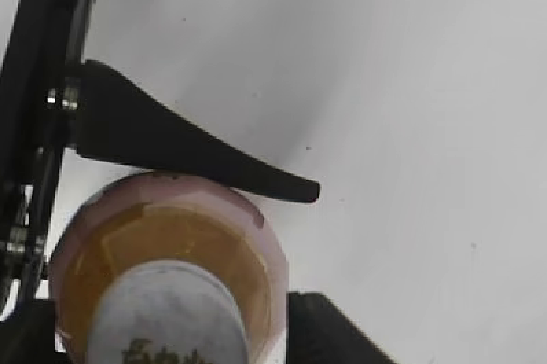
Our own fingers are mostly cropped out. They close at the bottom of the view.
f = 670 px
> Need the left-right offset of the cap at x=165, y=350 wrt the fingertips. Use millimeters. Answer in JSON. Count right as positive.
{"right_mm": -1}
